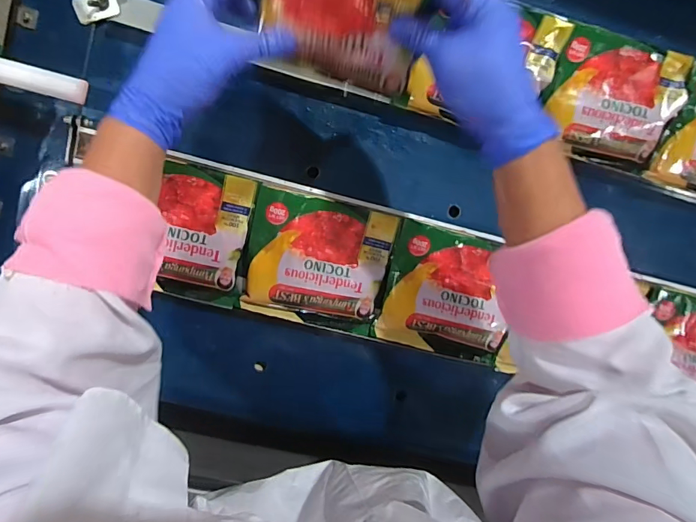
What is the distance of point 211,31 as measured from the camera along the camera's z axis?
29.8cm

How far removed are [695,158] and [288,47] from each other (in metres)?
0.455

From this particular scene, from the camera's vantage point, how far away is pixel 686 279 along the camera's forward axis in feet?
1.814

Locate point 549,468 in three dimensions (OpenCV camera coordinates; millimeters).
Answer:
(122, 127, 276)

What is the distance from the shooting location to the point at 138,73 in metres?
0.287

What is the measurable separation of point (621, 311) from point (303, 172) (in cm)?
30.5

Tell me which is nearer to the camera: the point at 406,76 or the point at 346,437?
the point at 406,76

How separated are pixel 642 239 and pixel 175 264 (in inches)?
20.86

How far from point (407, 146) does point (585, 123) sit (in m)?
0.184

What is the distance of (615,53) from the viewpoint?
0.466 metres

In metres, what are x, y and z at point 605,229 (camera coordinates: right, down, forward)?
(0.180, -0.022, 0.322)

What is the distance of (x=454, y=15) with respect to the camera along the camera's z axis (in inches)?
11.43

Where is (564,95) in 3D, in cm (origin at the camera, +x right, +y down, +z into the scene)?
(21.9, -16.9, 46.3)

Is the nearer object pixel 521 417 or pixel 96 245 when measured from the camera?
pixel 96 245

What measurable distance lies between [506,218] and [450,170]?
156 mm

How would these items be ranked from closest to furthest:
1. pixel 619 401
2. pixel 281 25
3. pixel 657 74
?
1. pixel 619 401
2. pixel 281 25
3. pixel 657 74

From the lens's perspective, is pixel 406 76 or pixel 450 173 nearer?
pixel 406 76

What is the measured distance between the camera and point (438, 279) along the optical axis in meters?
0.473

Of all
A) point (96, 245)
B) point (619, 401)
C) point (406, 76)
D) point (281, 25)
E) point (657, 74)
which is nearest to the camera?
point (96, 245)

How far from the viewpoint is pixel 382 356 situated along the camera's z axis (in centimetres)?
50.1

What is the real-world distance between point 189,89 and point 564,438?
0.339 metres

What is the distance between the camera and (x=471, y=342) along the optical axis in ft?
1.595

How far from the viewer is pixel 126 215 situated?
0.281 meters
